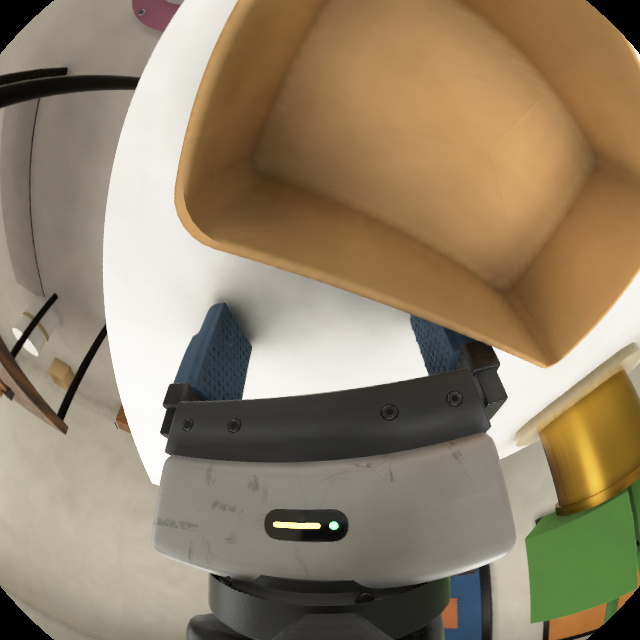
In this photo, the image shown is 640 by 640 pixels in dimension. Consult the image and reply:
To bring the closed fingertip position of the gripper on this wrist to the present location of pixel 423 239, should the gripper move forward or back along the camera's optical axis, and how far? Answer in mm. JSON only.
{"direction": "back", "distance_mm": 31}

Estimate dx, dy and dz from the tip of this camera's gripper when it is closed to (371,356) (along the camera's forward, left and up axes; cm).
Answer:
(3.2, -3.3, -2.9)

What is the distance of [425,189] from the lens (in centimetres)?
8.6

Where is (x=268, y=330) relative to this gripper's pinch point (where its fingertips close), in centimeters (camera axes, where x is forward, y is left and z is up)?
(1.3, 3.1, -1.0)

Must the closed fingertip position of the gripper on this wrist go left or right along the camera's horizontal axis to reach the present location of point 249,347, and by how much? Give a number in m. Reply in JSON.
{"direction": "left", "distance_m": 0.043}

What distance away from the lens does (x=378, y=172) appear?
8.2 cm

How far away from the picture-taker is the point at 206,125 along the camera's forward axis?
29mm

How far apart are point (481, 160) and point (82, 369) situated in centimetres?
163.4

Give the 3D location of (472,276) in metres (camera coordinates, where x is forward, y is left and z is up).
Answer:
(0.104, -0.073, 0.021)

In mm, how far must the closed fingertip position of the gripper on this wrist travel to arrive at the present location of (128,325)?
135

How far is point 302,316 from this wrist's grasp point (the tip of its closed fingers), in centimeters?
1.2

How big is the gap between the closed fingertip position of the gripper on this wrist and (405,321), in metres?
0.050

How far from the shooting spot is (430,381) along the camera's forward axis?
0.062m

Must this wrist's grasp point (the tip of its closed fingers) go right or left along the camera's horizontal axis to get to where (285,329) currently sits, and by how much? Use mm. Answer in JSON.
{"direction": "left", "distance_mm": 21}

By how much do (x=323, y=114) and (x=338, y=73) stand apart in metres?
0.017

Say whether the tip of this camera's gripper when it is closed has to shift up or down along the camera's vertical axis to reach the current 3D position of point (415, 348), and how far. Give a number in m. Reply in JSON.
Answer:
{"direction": "down", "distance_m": 0.023}

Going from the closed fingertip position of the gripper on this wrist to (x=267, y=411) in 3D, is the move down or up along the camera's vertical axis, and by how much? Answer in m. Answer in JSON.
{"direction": "down", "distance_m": 0.030}

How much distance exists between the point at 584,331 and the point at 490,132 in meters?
0.094

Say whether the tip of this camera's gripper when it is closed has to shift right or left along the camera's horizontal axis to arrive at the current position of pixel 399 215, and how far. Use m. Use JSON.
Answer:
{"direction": "right", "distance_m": 0.032}

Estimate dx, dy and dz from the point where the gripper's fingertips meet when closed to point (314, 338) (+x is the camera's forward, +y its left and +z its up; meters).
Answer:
(0.019, 0.004, -0.015)
